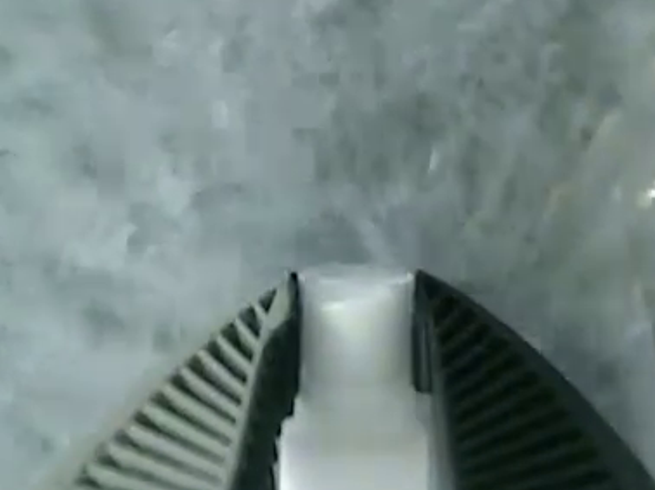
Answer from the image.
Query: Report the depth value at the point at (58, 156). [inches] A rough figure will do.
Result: around 6 inches
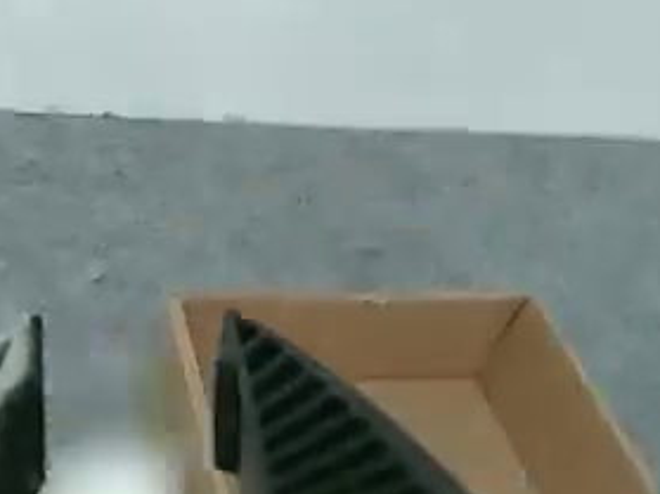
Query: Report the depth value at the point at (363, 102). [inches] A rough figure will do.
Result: around 26 inches
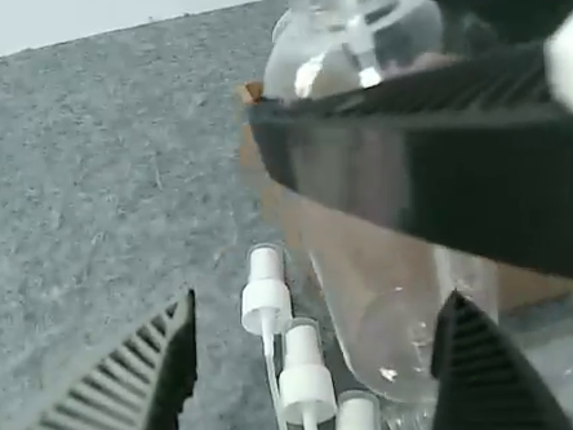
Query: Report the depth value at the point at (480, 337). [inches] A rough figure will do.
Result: around 4 inches
